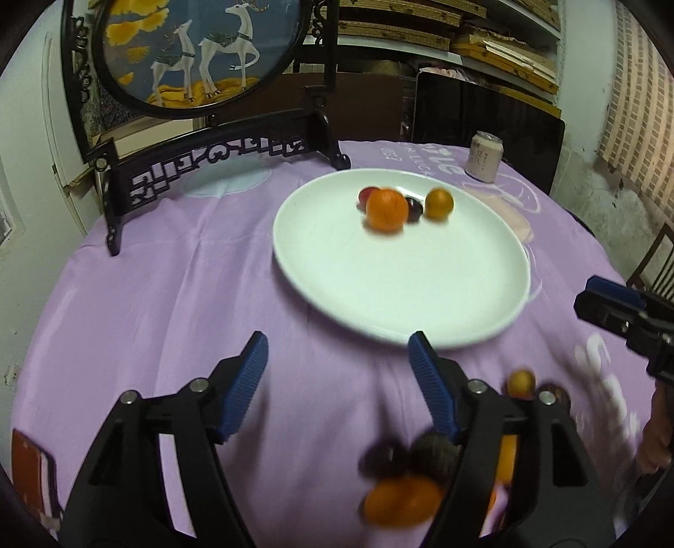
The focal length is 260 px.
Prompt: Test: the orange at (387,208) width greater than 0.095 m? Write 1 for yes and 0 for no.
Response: 0

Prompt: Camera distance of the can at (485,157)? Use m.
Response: Close to 0.390 m.

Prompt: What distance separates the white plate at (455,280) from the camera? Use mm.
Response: I'd say 228 mm.

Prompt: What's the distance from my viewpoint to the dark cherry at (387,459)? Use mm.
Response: About 124 mm.

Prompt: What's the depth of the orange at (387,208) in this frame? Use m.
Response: Depth: 0.251 m.

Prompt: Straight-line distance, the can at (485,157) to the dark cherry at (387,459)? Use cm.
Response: Just about 48.2 cm.

